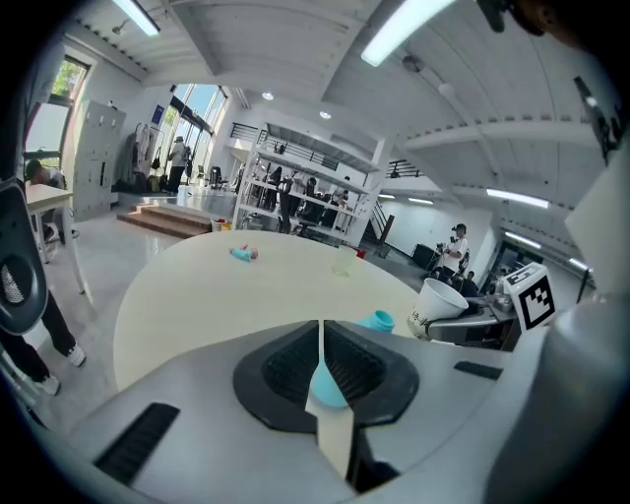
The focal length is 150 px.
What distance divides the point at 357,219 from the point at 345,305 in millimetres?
2417

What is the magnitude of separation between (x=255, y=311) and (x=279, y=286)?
109mm

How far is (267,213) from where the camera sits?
1.957 meters

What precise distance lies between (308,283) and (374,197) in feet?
7.790

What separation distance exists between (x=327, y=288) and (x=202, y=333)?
1.093 ft

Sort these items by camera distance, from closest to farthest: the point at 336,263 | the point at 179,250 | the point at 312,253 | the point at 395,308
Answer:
the point at 179,250, the point at 395,308, the point at 336,263, the point at 312,253

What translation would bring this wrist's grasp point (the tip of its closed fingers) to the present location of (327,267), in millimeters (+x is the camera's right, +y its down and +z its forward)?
(29, 18, 492)

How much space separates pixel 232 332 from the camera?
203mm

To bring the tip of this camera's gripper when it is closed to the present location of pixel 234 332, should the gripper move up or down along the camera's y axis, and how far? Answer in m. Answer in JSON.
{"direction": "down", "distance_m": 0.081}

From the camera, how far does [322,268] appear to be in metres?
0.573

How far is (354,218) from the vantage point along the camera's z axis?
104.62 inches

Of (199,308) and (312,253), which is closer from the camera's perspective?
(199,308)

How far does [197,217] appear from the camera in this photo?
216.0cm

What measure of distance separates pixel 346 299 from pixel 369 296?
112mm

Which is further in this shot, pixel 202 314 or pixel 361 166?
pixel 361 166

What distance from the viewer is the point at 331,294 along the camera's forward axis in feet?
1.359

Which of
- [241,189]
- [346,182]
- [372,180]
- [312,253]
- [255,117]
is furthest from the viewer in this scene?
[255,117]

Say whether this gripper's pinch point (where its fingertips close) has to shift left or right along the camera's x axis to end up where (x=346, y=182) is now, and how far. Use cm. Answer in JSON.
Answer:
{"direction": "right", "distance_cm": 42.2}

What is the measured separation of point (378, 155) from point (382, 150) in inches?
4.70

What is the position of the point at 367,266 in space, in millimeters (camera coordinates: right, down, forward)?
(278, 92, 809)

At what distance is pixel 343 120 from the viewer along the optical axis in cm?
213.7

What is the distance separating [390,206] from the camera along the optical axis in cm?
601.8

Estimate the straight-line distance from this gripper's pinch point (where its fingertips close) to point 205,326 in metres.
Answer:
0.217

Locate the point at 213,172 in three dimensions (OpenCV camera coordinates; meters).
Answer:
(-4.805, -3.535, 5.502)

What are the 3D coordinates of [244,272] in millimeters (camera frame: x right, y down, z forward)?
(-198, 60, 373)

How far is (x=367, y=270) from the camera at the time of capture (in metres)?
0.736
